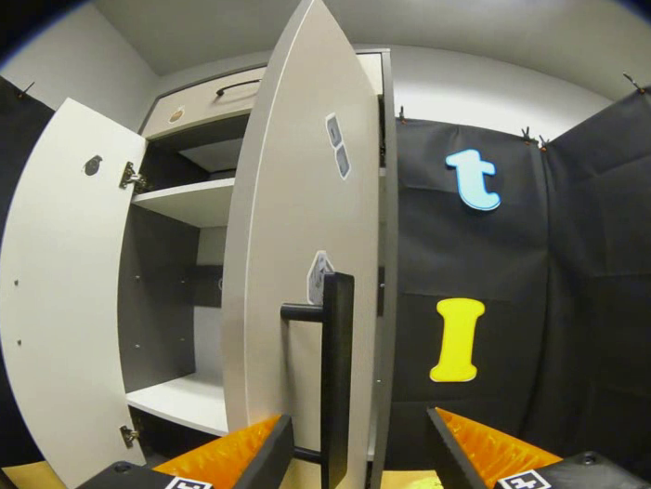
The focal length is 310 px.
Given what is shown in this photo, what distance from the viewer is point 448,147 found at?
3.143 feet

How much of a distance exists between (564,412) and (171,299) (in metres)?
1.156

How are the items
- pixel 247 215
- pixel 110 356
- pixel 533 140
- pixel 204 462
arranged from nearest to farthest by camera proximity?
1. pixel 204 462
2. pixel 247 215
3. pixel 110 356
4. pixel 533 140

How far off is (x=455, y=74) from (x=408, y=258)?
3.504 ft

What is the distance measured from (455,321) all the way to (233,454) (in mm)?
889

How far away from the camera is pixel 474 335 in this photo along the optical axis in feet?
2.665

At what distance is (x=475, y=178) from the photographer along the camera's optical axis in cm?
90.8

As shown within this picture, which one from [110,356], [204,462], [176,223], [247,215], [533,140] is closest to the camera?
[204,462]

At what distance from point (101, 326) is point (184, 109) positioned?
1.633ft

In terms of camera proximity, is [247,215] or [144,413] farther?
[144,413]

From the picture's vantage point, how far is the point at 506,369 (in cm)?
75.8

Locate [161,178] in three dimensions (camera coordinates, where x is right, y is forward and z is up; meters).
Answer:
(-0.366, 0.578, 0.176)

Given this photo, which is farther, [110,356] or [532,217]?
[532,217]

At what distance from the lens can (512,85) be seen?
3.390 feet

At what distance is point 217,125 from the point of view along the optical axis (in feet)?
1.676

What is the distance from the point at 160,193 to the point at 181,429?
64.0 centimetres

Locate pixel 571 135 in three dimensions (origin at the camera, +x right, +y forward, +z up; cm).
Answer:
(81.2, 68.8, 47.0)

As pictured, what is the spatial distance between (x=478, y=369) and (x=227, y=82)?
112.2 cm

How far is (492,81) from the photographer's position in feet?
3.476

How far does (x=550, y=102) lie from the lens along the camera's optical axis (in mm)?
968

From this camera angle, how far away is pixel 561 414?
0.541m

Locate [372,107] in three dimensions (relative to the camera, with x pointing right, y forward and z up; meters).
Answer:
(0.061, 0.376, 0.222)

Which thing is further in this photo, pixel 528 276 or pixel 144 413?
pixel 528 276
